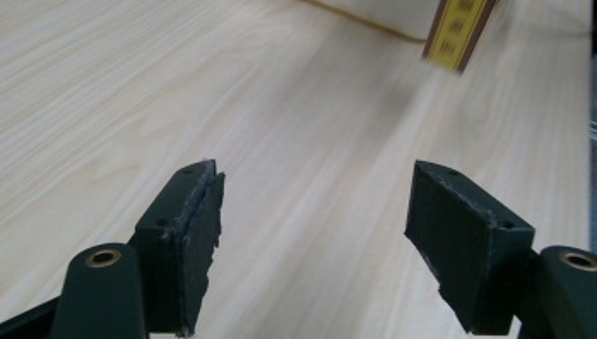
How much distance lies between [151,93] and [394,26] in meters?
0.197

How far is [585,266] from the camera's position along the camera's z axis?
0.064 m

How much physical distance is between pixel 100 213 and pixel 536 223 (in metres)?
0.236

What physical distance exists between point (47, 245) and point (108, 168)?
0.163 ft

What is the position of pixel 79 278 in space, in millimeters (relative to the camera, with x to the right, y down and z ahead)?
(-37, 19, 62)

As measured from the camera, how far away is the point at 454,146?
0.243 metres

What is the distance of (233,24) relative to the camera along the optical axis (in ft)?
0.979

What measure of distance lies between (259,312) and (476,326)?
11.2 centimetres

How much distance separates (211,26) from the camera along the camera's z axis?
294 mm

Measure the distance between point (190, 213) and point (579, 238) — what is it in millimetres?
222

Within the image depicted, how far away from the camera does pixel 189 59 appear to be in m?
0.267

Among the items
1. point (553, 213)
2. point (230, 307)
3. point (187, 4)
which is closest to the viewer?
point (230, 307)

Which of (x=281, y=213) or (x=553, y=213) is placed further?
(x=553, y=213)

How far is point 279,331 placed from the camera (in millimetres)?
162

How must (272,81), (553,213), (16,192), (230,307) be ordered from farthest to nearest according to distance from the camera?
(272,81) > (553,213) > (16,192) > (230,307)

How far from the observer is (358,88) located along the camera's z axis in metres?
0.267

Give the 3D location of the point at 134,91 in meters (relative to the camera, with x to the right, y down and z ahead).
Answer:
(-0.109, -0.052, 0.241)

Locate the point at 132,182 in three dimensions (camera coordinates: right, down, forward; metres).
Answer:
(-0.091, 0.007, 0.199)

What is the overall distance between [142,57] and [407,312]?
23.7 centimetres

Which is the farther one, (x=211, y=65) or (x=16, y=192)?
(x=211, y=65)

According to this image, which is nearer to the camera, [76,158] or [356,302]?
[356,302]

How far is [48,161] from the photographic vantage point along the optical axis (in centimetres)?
20.0

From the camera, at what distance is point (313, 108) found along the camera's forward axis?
24.9 cm
